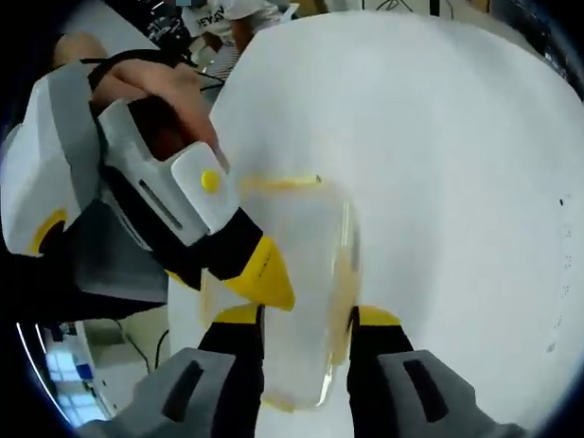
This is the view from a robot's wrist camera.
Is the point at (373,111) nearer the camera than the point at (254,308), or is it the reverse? The point at (254,308)
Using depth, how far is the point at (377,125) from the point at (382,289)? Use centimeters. About 17.5 centimeters
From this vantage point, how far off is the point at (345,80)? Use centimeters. About 22.4 centimeters
